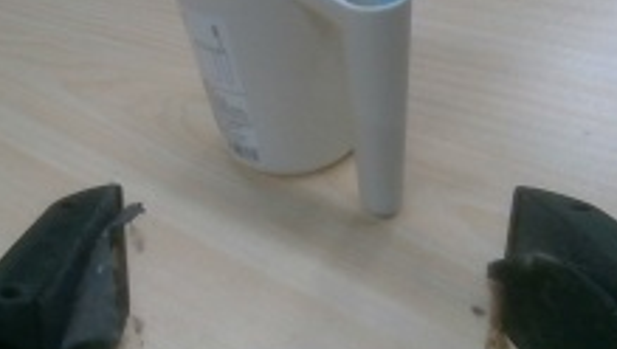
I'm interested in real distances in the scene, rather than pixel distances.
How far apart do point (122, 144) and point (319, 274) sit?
0.133m

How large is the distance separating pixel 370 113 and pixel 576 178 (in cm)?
9.9

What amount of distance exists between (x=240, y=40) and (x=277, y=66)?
0.017m

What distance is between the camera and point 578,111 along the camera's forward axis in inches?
11.12

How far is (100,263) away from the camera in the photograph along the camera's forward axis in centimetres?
8.2

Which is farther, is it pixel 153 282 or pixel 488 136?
pixel 488 136

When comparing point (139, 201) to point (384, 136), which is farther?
point (139, 201)

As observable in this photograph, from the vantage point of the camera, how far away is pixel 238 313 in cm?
22.6

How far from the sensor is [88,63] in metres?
0.366

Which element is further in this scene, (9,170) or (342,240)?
(9,170)

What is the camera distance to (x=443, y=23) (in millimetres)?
346

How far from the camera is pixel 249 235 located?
0.253m

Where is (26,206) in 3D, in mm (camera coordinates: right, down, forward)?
(-135, 15, 282)

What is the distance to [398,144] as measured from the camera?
0.735 feet

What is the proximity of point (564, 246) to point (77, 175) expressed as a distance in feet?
0.838

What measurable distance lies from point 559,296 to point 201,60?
185 mm

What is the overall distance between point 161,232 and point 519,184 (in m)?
0.150

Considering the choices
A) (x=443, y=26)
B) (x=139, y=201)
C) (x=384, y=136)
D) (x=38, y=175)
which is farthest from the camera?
(x=443, y=26)

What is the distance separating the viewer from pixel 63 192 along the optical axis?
0.286 meters

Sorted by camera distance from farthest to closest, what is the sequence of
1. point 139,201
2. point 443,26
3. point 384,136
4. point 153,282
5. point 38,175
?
point 443,26
point 38,175
point 139,201
point 153,282
point 384,136

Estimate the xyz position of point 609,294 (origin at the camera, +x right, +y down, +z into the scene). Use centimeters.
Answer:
(3.6, 1.5, 7.7)

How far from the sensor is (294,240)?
24.8 cm

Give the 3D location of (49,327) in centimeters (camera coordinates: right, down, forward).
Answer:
(-2.9, 1.7, 6.6)
